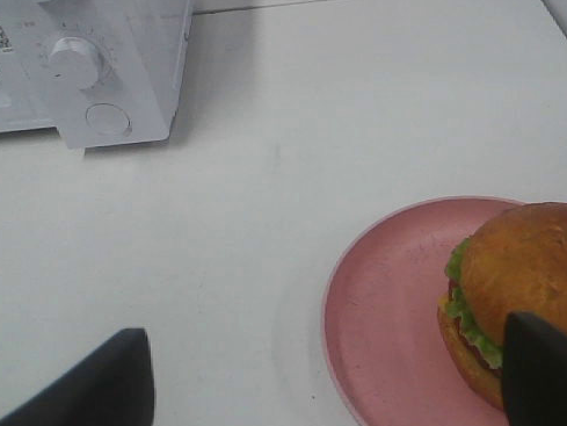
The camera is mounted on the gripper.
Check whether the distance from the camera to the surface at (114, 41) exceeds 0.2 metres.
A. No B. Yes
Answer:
B
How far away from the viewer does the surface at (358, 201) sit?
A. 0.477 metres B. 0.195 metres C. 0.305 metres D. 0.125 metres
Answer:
A
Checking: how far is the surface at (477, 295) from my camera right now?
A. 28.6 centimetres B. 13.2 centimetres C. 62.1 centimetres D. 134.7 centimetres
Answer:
A
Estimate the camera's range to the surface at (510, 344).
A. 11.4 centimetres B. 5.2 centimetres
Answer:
A
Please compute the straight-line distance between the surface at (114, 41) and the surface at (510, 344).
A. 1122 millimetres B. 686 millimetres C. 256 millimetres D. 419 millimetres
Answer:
D
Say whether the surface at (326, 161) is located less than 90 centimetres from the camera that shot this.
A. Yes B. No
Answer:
A
